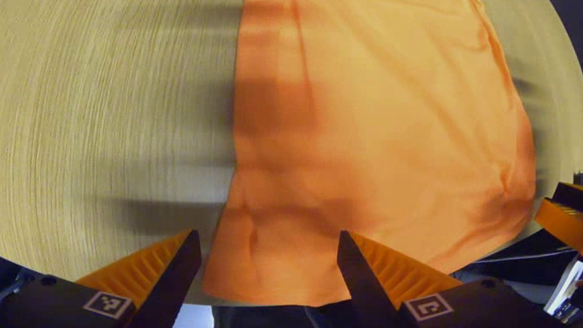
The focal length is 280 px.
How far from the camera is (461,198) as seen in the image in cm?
20.8

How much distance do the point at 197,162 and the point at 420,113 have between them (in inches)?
6.92

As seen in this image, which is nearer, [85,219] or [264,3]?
[85,219]

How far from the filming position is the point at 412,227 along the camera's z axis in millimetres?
198

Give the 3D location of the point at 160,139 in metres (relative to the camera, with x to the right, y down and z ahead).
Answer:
(-0.087, -0.016, 0.169)

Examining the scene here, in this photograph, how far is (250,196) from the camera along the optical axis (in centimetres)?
17.9

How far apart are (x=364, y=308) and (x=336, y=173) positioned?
107mm

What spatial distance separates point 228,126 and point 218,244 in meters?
0.09

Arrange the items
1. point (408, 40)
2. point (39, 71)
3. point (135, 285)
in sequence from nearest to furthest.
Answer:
point (135, 285) < point (39, 71) < point (408, 40)

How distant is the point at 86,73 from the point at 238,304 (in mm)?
227

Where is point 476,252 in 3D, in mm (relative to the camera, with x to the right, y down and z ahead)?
(184, 108, 216)

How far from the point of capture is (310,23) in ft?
0.62

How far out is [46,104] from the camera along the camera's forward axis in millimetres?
146

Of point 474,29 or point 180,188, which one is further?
point 474,29

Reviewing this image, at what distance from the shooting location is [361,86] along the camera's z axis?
0.637 feet

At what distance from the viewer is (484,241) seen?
21.7 cm

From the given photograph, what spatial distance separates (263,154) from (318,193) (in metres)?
0.05

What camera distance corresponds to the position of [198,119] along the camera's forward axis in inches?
6.89

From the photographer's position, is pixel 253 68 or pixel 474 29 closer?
pixel 253 68

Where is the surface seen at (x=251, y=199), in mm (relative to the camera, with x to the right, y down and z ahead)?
(-26, 27, 179)

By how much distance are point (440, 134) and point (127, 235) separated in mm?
254

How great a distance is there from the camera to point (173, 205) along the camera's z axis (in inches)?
6.69

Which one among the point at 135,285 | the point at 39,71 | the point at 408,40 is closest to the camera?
the point at 135,285
